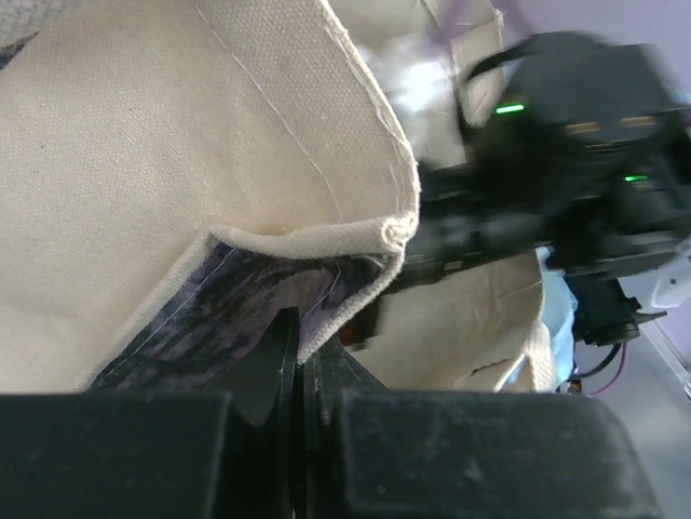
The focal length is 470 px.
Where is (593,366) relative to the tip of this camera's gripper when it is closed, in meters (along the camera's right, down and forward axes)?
(0.347, 0.125, 0.504)

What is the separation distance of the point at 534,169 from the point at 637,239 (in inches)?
3.26

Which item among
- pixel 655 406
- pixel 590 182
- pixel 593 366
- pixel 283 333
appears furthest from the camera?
pixel 655 406

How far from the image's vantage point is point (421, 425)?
33 millimetres

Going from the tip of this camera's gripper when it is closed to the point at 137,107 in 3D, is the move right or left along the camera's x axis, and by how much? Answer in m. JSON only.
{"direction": "left", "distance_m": 0.039}

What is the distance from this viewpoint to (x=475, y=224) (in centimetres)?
21.6

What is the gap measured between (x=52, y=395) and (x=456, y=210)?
0.652ft

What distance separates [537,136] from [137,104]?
0.457ft

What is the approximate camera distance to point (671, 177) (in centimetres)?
22.3

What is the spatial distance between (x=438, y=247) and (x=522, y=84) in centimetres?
7.4

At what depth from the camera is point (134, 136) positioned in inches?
4.77

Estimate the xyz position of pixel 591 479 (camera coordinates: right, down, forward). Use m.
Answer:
(0.016, 0.014, 0.032)

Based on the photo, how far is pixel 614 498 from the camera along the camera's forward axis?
1.22 inches

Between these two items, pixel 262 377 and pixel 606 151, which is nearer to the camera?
pixel 262 377

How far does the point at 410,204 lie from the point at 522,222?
133mm

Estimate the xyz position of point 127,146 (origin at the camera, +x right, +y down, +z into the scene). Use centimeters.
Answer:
(-5.9, -3.1, 12.2)

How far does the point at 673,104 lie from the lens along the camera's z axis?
180 millimetres

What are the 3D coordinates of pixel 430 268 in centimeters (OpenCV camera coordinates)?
(3.9, 0.4, 22.1)

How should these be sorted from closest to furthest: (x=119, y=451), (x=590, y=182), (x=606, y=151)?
(x=119, y=451) → (x=606, y=151) → (x=590, y=182)

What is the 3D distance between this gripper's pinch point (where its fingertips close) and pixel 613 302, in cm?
45.1

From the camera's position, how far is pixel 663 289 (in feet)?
1.492

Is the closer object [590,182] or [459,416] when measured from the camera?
[459,416]

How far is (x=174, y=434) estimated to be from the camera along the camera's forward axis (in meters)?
0.031

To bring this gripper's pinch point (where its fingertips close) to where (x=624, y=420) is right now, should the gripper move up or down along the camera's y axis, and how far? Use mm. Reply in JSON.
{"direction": "down", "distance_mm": 195}

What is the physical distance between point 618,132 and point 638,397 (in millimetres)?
655

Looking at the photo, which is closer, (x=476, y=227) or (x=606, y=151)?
(x=606, y=151)

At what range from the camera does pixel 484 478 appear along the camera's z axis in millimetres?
31
